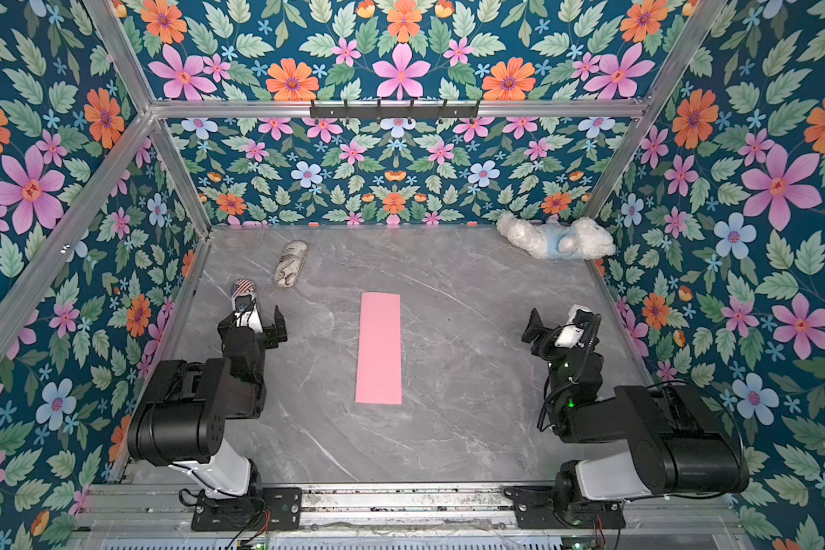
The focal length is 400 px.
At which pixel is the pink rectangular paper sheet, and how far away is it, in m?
(379, 377), 0.921 m
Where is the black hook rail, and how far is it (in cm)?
(411, 112), 93.6 cm
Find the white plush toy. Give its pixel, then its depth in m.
(581, 238), 1.073 m
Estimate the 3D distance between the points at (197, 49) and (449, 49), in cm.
54.5
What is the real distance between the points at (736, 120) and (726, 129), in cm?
2.5
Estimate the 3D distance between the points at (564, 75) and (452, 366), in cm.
72.1
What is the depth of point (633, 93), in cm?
93.8
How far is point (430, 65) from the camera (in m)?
0.885
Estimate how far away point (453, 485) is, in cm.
78.0
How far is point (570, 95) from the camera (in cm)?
94.0
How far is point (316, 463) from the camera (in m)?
0.812
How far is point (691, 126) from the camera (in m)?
0.847
